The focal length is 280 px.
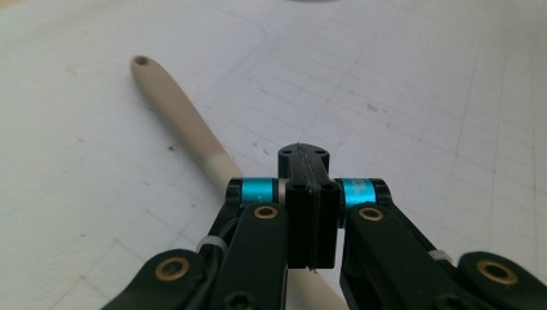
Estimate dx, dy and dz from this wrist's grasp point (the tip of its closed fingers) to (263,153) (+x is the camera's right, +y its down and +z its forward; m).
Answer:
(-0.016, -0.009, 0.066)

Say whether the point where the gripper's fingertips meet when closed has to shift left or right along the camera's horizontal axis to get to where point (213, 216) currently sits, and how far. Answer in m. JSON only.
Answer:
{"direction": "left", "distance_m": 0.042}

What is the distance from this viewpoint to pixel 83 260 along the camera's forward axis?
0.435 feet

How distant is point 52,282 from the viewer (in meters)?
0.13

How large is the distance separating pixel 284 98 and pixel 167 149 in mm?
91

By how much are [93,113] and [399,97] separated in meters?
0.23

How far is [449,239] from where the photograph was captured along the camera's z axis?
0.15 metres

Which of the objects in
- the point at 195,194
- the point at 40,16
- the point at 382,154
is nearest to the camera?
the point at 195,194

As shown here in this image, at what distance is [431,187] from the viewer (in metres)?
0.17

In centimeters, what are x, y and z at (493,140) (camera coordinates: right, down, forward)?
(15.9, -1.1, 20.1)

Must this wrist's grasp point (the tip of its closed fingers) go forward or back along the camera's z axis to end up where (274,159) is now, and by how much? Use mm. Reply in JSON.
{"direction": "forward", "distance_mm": 63}

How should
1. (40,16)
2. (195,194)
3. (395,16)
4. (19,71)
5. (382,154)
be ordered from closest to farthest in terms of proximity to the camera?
1. (195,194)
2. (382,154)
3. (19,71)
4. (40,16)
5. (395,16)

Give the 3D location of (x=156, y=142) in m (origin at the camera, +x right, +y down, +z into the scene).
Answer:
(-0.074, -0.008, 0.178)

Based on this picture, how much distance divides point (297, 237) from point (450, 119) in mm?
191

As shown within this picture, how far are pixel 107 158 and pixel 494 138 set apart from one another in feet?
0.86

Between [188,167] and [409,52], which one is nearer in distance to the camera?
[188,167]

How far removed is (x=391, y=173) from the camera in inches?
6.94

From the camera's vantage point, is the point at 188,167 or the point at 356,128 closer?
the point at 188,167

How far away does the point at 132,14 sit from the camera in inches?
10.57

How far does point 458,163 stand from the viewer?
18.5 cm

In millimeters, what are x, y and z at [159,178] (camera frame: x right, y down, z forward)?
(-66, 14, 163)

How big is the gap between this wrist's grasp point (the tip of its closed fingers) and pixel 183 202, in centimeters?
7.4

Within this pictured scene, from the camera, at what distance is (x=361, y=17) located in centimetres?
29.8

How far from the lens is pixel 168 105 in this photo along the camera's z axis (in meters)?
0.19

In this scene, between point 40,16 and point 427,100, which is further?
point 40,16

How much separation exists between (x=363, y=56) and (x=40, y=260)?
26.6 cm
